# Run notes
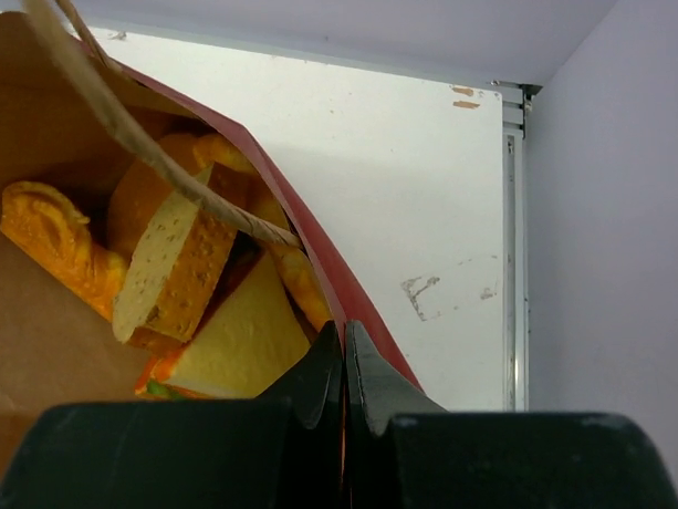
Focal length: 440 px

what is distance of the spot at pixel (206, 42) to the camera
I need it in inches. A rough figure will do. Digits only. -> 20
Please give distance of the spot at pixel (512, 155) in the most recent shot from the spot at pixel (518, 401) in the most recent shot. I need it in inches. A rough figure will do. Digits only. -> 11
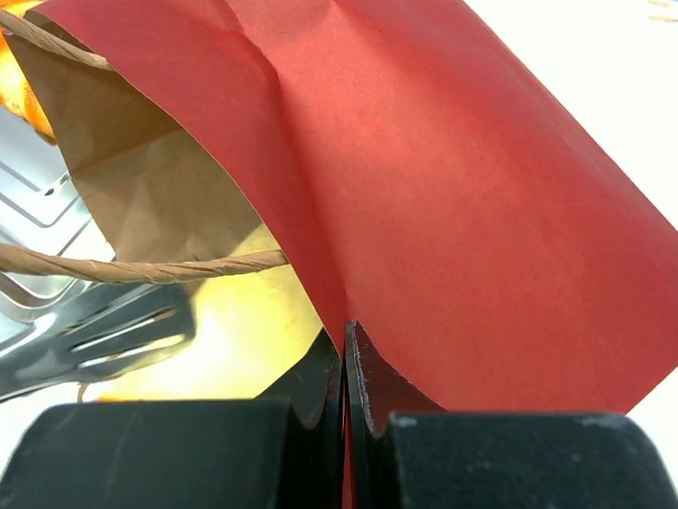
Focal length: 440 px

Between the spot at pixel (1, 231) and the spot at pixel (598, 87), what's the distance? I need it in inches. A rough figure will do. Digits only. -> 21
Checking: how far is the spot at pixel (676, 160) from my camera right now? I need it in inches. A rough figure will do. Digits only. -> 15
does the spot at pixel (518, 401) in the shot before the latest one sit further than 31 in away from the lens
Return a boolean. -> False
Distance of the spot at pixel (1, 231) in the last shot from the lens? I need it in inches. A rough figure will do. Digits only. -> 14
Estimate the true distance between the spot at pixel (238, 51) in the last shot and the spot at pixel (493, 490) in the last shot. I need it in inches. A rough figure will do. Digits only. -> 7
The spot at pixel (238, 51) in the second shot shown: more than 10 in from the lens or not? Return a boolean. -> False
